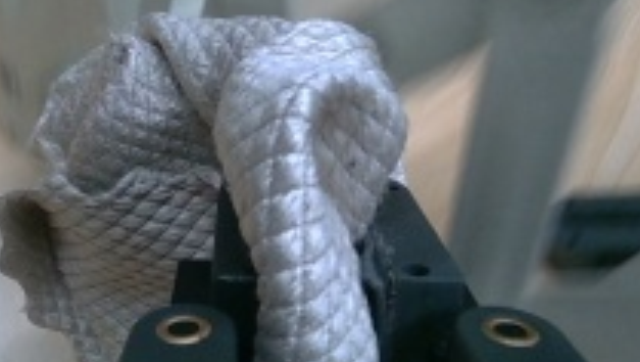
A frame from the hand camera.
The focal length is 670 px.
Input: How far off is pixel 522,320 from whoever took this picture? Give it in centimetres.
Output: 7.7 cm.
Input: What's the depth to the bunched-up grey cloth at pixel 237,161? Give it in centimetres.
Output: 8.3 cm.
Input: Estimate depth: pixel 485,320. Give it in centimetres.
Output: 7.7 cm.
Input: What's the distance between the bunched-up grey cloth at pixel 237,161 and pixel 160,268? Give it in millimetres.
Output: 38 mm.
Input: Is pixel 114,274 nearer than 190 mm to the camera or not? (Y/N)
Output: Y.
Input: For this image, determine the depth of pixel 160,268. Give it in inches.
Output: 4.4 in.
